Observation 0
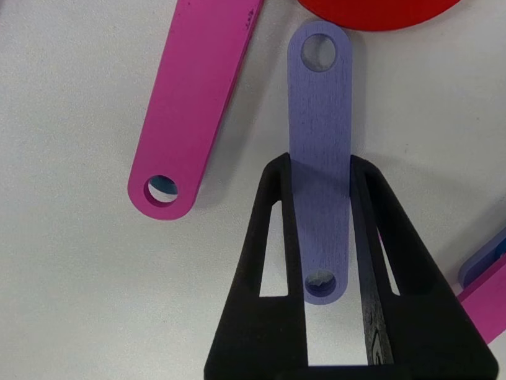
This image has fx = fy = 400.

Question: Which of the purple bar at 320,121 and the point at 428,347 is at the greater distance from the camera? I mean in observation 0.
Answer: purple bar at 320,121

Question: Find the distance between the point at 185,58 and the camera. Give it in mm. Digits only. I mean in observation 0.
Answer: 106

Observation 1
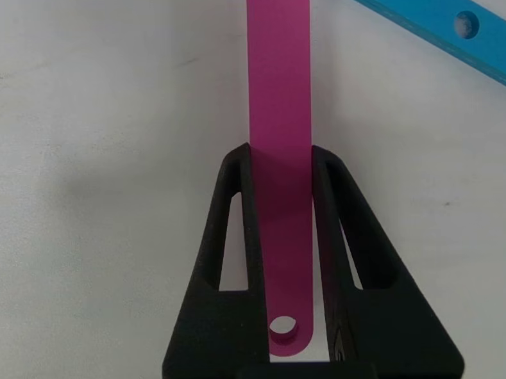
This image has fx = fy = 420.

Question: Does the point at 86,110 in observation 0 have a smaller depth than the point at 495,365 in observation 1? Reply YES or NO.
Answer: YES

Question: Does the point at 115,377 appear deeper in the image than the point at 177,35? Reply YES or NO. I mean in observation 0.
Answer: YES

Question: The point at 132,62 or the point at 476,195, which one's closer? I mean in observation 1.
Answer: point at 132,62

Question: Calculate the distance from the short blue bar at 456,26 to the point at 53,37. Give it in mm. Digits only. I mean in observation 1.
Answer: 138

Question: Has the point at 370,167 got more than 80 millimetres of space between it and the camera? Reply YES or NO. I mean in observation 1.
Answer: YES

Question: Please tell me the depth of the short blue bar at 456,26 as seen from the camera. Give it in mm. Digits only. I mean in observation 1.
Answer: 147

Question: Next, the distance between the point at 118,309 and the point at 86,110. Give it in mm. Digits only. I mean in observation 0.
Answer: 69

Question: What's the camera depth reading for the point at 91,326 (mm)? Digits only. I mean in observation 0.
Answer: 149

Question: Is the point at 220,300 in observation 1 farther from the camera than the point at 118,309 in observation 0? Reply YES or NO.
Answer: NO

